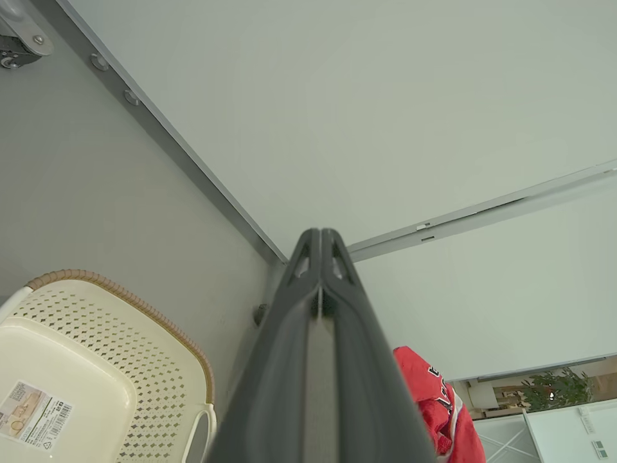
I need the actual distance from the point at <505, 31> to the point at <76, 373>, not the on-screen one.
85.0 cm
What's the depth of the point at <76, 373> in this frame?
43.9 cm
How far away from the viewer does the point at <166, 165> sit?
72.9 cm
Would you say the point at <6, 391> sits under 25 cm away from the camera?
no
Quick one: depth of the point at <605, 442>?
280.9 cm
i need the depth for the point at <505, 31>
50.6 cm
